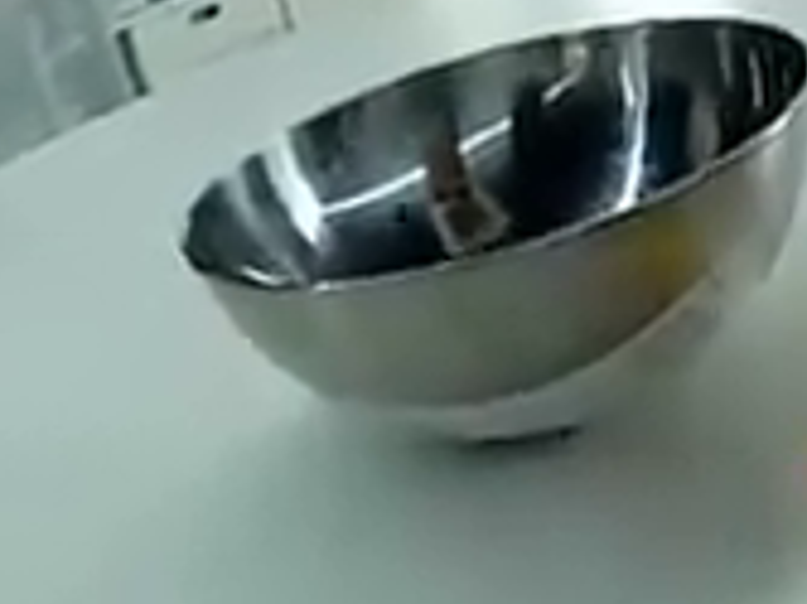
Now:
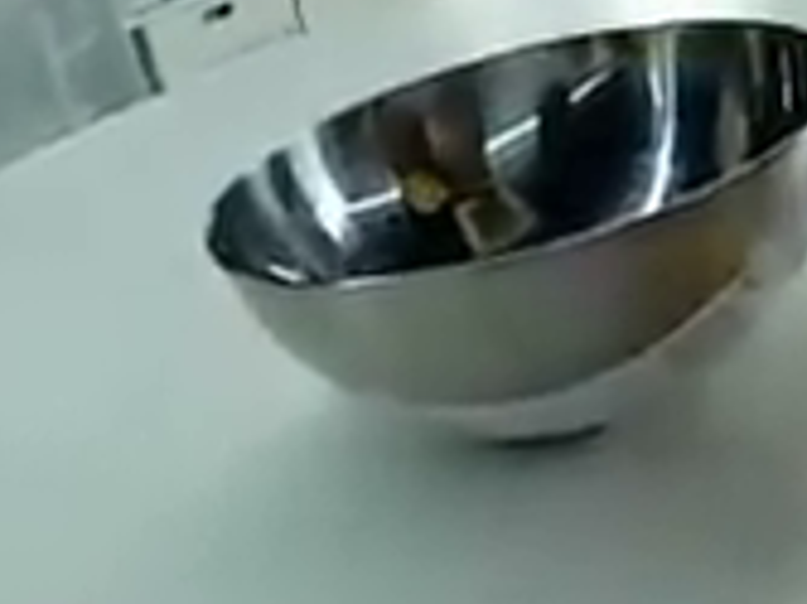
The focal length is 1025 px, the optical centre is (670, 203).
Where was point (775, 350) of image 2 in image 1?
[746, 348]
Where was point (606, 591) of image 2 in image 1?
[579, 590]
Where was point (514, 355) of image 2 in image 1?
[483, 356]
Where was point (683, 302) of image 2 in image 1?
[652, 301]
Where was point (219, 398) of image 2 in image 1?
[201, 401]
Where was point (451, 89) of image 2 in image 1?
[424, 91]
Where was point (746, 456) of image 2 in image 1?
[719, 454]
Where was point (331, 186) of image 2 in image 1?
[306, 189]
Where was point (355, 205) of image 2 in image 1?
[330, 207]
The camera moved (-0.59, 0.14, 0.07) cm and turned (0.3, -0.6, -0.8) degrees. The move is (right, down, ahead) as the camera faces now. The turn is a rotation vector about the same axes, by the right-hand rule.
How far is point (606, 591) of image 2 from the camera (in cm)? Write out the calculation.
Same point in image 1: (579, 590)
Lens distortion: too large to triangulate
Estimated depth ≈ 24.8 cm
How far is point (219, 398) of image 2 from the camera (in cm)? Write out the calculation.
Same point in image 1: (201, 401)
Lens distortion: too large to triangulate
Estimated depth ≈ 38.9 cm
